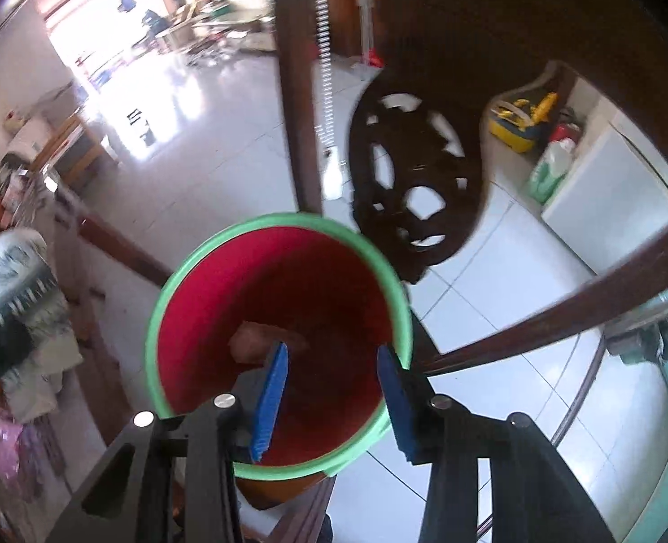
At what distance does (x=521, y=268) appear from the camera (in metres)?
0.945

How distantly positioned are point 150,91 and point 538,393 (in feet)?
12.753

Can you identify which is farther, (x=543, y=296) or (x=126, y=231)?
(x=126, y=231)

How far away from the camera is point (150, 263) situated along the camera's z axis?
2.365ft

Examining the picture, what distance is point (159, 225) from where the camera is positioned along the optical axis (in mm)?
1167

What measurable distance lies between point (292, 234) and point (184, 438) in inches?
9.87

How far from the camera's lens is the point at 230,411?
0.234 feet

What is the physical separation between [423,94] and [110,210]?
1873mm

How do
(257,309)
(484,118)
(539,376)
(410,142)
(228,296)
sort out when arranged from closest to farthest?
(484,118)
(410,142)
(228,296)
(257,309)
(539,376)

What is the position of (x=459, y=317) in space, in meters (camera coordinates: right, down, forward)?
(0.438, 0.159, 0.887)

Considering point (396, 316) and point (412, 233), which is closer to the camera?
point (396, 316)

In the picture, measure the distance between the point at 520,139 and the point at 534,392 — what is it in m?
1.260

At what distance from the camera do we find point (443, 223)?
0.813 ft

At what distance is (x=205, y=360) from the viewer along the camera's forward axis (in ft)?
0.978

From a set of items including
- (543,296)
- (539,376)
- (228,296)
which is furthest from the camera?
(543,296)

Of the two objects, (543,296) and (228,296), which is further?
(543,296)

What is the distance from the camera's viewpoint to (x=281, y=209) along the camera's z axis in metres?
1.125

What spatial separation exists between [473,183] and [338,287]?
7.88 inches

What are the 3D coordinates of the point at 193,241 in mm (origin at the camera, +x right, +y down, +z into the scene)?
(-616, -136, 1099)

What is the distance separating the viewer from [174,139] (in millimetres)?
1498

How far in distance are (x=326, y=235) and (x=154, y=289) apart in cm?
106.3

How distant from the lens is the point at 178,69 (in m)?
2.183

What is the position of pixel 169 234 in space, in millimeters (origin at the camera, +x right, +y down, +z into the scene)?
(-778, -184, 1135)
